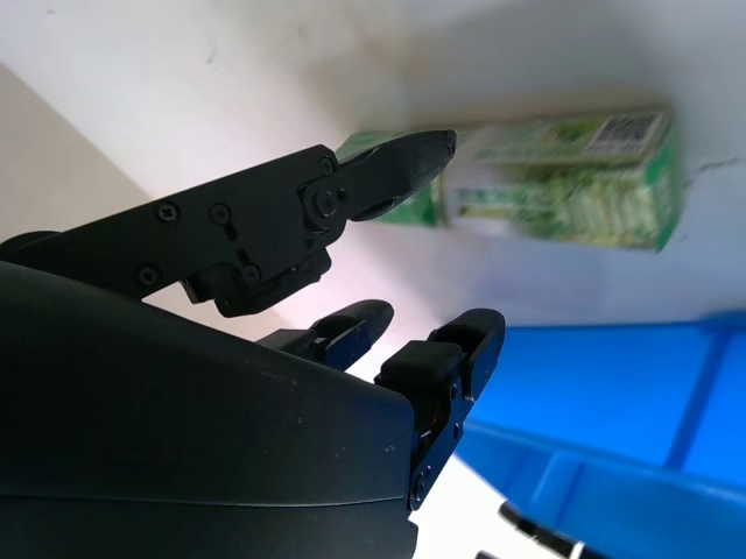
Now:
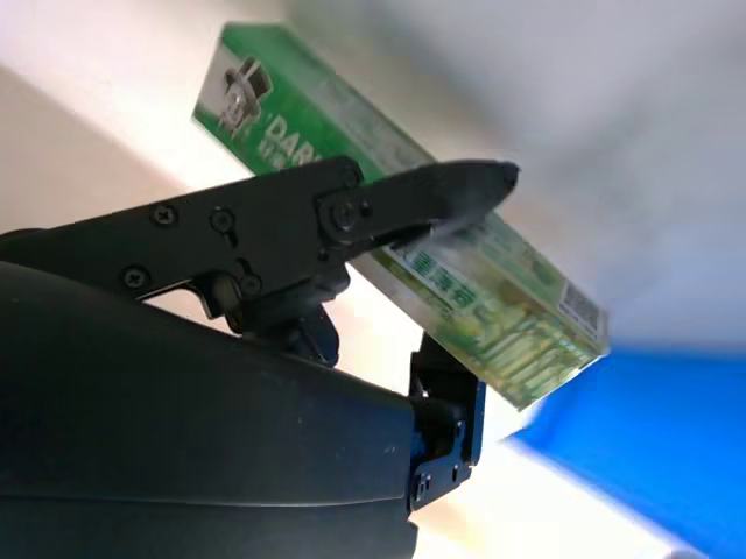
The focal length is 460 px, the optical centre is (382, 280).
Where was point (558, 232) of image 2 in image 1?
[460, 234]
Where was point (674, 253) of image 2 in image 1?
[534, 259]
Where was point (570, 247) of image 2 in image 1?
[466, 247]
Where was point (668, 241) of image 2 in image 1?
[531, 249]
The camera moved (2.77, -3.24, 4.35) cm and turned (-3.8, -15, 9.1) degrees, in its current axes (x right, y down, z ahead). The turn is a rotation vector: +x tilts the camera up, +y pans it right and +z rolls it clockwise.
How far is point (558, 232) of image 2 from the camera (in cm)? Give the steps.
In image 1: (460, 234)
Lens distortion: small
Without the rotation = (460, 234) rotated by (3.8, 15, -9.1) degrees = (582, 175)
Shift in y = 175 − 232 = -57 px
Pixels from centre = 175 − 280 = -105 px
Depth = (focal length × move down − pixels from centre × move ahead) ÷ shift = (460 × (-3.24) − (-105) × 4.35) ÷ (-57) = (-1490.4 − (-456.75)) ÷ (-57) = -1033.65 ÷ (-57) = 18.1 cm
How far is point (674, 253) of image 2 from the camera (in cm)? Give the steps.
In image 1: (534, 259)
Lens distortion: small
Without the rotation = (534, 259) rotated by (3.8, 15, -9.1) degrees = (676, 186)
Shift in y = 186 − 253 = -67 px
Pixels from centre = 186 − 280 = -94 px
Depth = (focal length × move down − pixels from centre × move ahead) ÷ shift = (460 × (-3.24) − (-94) × 4.35) ÷ (-67) = (-1490.4 − (-408.9)) ÷ (-67) = -1081.5 ÷ (-67) = 16.1 cm
